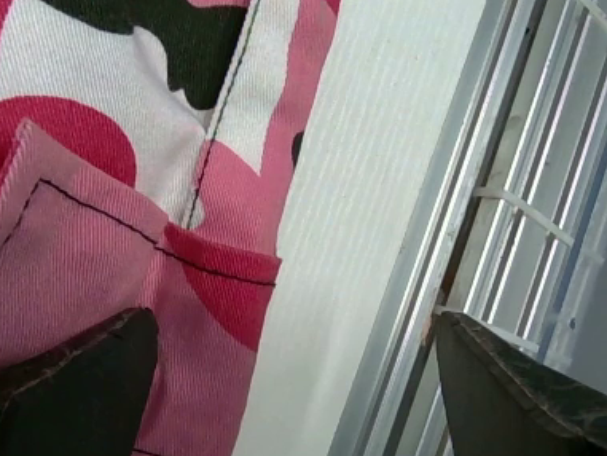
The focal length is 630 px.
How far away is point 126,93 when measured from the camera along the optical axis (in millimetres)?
135

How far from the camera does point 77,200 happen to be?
123 millimetres

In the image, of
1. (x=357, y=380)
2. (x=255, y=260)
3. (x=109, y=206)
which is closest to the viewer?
(x=109, y=206)

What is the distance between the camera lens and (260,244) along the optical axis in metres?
0.160

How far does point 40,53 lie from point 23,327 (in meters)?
0.053

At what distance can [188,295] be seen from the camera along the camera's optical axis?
14.5 cm

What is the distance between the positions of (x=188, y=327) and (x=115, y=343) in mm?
21

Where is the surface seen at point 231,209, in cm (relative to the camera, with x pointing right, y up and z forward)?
(-1.7, 0.4, 15.3)

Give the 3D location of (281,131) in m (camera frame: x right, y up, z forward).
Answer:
(-0.006, 0.025, 0.166)

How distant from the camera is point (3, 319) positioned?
0.116 metres

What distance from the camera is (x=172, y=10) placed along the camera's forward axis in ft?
0.472

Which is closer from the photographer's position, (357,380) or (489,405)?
(489,405)

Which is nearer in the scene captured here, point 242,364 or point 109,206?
point 109,206

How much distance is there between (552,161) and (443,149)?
0.211 feet

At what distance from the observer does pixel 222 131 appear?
0.154 m

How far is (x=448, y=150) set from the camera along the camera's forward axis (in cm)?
24.4

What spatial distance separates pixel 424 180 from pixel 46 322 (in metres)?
0.138

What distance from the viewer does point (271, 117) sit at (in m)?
0.163

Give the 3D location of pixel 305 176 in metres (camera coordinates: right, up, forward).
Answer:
(0.000, 0.015, 0.186)

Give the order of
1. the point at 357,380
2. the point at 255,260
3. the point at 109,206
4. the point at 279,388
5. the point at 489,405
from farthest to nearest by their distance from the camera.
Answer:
the point at 357,380 → the point at 279,388 → the point at 255,260 → the point at 109,206 → the point at 489,405

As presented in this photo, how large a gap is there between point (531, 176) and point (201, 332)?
0.179 meters

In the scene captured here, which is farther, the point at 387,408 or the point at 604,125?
the point at 604,125

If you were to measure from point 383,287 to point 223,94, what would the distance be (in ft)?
0.299
